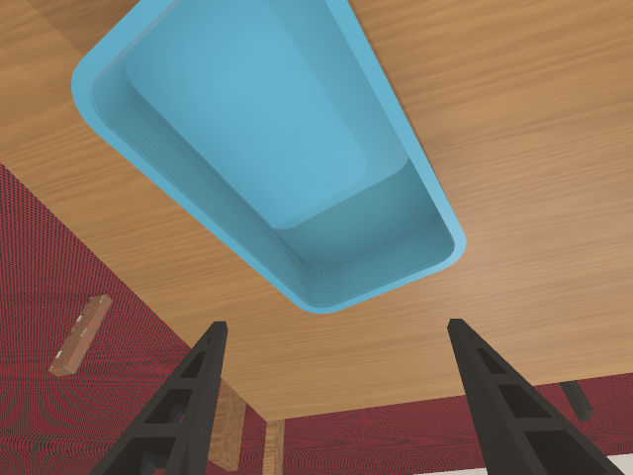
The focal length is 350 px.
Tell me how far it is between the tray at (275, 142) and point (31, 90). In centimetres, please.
14.7 centimetres

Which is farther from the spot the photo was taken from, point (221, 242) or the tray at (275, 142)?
point (221, 242)

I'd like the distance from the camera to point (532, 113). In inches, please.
8.8 inches

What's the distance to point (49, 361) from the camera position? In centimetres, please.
210.1 centimetres

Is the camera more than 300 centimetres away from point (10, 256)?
no

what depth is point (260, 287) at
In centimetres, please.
33.5 centimetres

